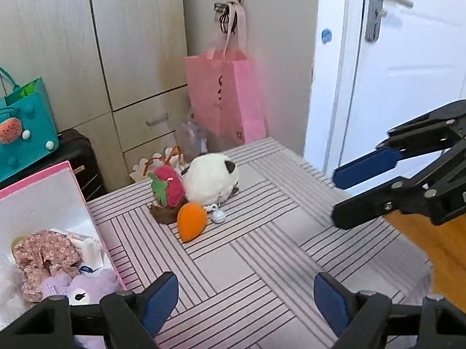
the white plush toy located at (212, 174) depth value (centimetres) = 42.3
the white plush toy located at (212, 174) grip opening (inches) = 3.2
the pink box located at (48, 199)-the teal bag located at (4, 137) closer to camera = pink box
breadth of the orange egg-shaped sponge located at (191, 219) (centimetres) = 4.0
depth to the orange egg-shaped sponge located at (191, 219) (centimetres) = 40.4
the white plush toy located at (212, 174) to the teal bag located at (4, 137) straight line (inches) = 25.8
